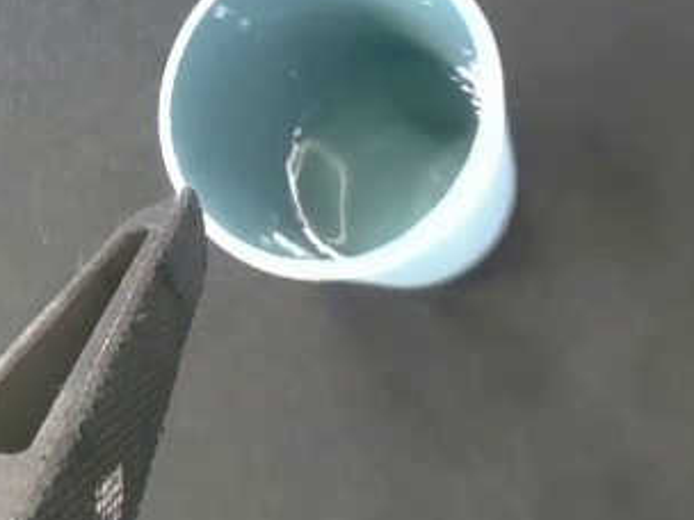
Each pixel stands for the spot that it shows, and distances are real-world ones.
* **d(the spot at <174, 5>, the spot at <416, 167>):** 4.2 inches
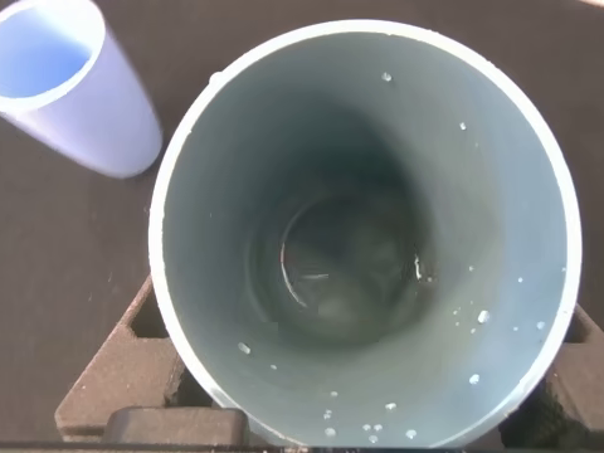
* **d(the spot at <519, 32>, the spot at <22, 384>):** 16.9 inches
